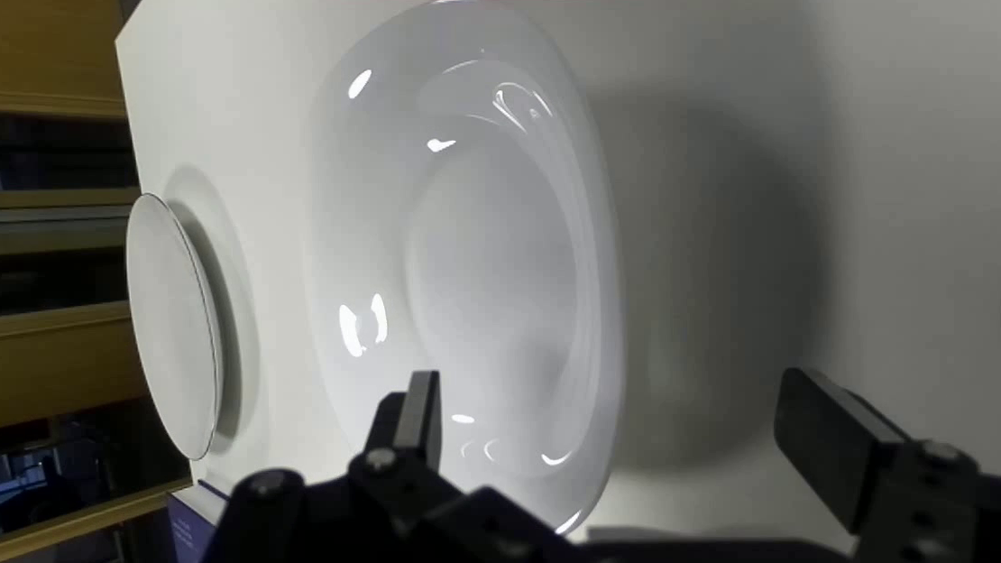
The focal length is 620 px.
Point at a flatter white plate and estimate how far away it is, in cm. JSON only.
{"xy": [172, 305], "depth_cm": 61.7}
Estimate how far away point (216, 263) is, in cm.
54.3
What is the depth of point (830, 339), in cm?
17.9
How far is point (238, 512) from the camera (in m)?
0.10
